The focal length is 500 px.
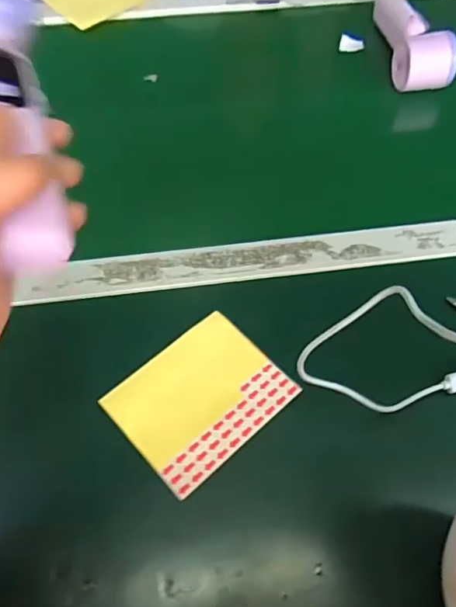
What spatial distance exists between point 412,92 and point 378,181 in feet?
0.37

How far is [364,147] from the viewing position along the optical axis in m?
0.60

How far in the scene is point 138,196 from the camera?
64.9cm

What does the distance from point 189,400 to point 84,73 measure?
0.45 meters

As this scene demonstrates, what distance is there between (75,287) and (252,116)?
0.36 meters

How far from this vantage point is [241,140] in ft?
2.13

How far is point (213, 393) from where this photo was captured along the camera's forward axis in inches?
16.05

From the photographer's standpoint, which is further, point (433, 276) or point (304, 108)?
point (304, 108)

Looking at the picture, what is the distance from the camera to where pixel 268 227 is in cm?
64.3

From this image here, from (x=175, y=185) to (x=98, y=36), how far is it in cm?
21.1

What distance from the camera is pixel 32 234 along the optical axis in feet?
0.69

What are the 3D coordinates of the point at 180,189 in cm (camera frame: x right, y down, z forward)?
(-6.2, -14.9, 65.5)

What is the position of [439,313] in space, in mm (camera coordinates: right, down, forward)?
(181, 9, 422)

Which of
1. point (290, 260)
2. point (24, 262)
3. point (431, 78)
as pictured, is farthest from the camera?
point (431, 78)

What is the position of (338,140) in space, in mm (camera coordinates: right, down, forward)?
(136, -200, 618)

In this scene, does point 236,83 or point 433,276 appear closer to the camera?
point 433,276

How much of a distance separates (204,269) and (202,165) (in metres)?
0.26

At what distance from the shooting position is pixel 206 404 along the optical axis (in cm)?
40.6

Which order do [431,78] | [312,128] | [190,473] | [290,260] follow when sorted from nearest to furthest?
[190,473], [290,260], [431,78], [312,128]

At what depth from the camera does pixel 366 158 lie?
0.60m

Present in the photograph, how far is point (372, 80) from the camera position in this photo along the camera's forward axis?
62.8 centimetres

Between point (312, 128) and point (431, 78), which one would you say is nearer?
point (431, 78)

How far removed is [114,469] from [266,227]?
0.35m
